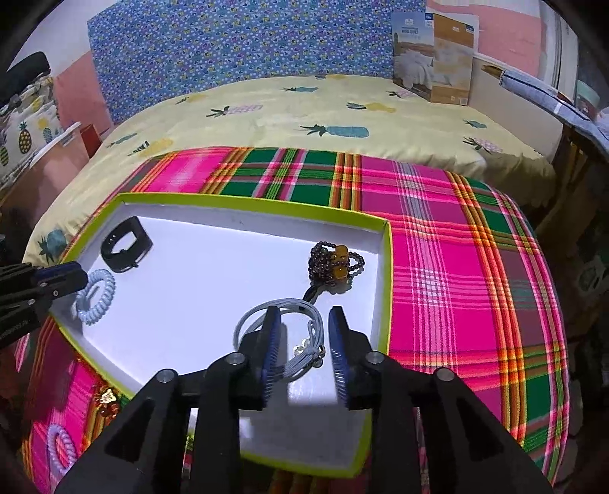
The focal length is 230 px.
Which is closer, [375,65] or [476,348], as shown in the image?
[476,348]

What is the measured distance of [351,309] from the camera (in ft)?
0.476

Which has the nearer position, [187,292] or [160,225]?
[187,292]

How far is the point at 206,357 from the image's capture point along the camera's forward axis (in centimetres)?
12.5

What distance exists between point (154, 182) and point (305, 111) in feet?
1.809

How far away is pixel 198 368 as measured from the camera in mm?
120

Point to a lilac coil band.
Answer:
[61, 452]

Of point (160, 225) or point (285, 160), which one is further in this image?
point (285, 160)

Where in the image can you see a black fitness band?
(126, 245)

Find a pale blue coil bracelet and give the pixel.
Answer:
(95, 291)

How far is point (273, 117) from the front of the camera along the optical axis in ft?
1.964

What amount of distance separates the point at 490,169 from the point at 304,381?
685 millimetres

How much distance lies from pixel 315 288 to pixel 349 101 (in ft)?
2.754

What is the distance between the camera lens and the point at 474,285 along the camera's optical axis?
149 millimetres

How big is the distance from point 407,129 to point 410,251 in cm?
53.7

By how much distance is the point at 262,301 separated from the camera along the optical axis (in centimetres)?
15.0

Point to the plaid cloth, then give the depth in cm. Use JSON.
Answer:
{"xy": [457, 247], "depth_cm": 17.3}

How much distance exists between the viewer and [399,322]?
0.138m

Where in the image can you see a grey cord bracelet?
(289, 338)

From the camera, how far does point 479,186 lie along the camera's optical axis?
0.229 m

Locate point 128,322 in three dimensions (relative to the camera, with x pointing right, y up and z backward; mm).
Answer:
(-133, -51, -137)

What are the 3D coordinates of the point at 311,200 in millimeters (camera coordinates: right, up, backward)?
(8, 52, -216)
